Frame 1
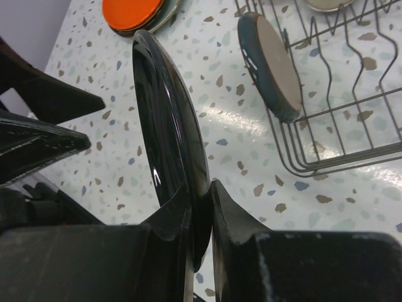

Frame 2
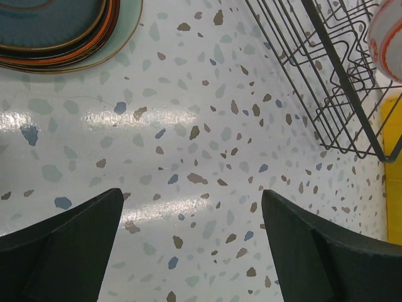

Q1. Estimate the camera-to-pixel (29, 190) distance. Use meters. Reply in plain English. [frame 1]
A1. It's about 0.575 m away.

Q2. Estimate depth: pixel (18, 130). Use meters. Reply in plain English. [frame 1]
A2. 0.188 m.

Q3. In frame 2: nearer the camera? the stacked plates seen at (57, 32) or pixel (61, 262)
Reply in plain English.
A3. Looks like pixel (61, 262).

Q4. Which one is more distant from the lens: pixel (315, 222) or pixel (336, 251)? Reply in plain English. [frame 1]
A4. Farther: pixel (315, 222)

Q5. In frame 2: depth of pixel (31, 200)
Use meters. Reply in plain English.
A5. Maybe 0.231 m.

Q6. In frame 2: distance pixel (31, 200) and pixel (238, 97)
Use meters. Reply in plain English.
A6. About 0.275 m.

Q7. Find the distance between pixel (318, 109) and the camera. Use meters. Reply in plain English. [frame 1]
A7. Depth: 0.342 m.

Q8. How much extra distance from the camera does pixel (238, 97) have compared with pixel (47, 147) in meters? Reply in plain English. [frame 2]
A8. The gap is 0.115 m.

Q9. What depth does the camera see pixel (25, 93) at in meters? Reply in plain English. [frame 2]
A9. Somewhere near 0.228 m.

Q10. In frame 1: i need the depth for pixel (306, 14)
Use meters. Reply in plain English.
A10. It's about 0.365 m away.

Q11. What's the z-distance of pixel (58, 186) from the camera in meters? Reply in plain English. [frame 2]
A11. Looks like 0.241 m.

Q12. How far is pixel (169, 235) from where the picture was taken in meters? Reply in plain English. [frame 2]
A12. I'd say 0.300 m.

